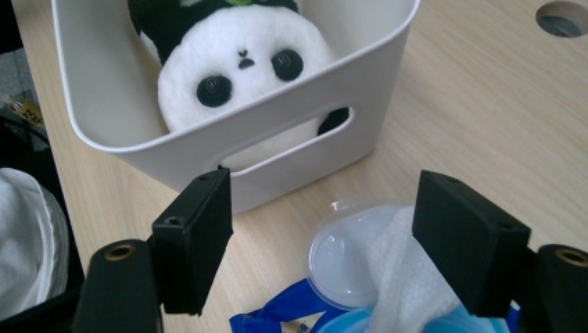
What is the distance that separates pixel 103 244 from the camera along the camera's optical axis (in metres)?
0.27

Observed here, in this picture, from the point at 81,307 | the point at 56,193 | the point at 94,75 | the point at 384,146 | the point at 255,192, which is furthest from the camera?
the point at 56,193

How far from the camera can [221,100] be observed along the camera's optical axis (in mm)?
192

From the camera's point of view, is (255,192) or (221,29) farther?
(255,192)

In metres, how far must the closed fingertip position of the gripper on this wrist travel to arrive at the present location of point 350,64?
0.06

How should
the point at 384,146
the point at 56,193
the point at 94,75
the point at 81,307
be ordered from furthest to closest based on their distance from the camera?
the point at 56,193
the point at 384,146
the point at 94,75
the point at 81,307

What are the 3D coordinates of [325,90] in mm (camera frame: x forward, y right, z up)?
(143, 15, 36)

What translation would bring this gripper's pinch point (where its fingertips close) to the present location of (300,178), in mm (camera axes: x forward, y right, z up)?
(129, -4, -3)

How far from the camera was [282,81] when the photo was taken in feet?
0.64

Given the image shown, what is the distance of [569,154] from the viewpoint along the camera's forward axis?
245 millimetres

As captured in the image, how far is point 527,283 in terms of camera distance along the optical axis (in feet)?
0.21

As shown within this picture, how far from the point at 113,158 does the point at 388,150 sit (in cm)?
27.6

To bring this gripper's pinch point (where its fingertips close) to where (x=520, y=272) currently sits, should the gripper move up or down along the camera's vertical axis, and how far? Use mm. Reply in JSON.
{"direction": "down", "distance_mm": 17}

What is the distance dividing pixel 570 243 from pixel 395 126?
0.507 feet

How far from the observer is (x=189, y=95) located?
0.653 ft

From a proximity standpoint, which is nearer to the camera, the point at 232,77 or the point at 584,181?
the point at 232,77

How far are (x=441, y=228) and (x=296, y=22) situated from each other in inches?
6.74

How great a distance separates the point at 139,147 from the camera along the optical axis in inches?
5.10

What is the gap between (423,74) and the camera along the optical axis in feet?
0.97

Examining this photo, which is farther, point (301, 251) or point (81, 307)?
point (301, 251)

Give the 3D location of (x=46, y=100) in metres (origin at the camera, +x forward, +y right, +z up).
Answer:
(0.357, -0.296, 0.079)

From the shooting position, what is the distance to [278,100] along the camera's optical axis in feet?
0.44

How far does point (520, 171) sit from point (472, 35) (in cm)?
15.0

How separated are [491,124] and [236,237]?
0.24m

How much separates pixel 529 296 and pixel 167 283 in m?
0.08

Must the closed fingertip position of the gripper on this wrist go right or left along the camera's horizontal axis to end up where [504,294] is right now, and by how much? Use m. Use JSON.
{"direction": "right", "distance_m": 0.040}

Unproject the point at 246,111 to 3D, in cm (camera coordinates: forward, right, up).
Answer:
(13.2, -2.1, 2.4)
